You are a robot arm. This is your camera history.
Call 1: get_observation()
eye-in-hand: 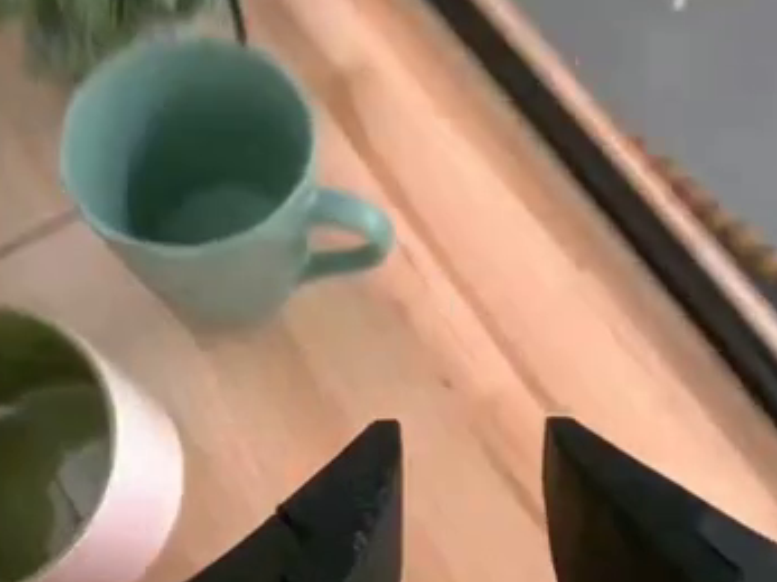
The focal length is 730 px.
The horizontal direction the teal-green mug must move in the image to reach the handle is right.
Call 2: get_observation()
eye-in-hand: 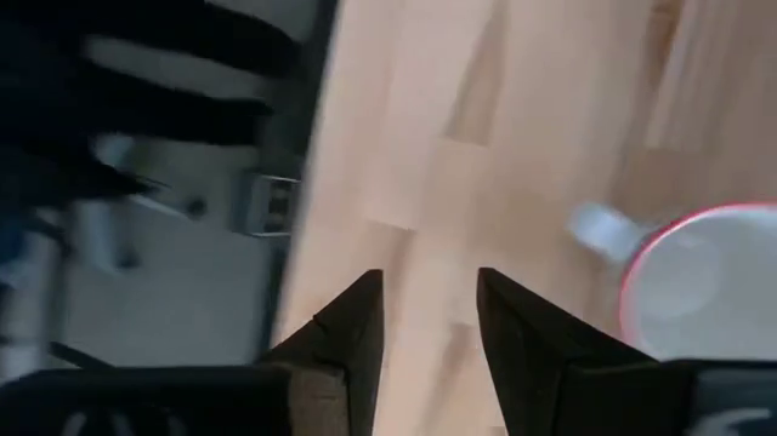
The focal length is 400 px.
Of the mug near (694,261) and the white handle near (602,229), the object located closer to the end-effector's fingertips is the white handle.
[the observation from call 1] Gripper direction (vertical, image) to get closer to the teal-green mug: up.
